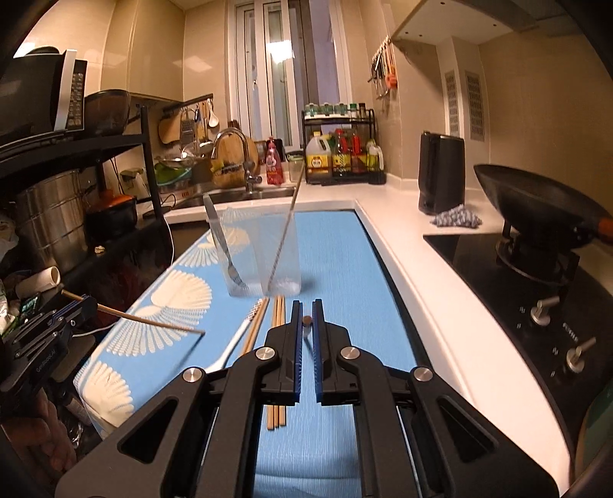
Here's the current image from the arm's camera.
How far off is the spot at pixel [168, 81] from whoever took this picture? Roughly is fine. About 96 cm.
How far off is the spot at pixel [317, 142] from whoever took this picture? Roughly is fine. About 115 cm.
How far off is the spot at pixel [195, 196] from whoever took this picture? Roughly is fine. About 133 cm.
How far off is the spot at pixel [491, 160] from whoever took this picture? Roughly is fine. About 69 cm.
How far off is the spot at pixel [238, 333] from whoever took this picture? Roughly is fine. About 33 cm.
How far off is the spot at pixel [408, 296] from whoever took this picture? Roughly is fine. About 33 cm.
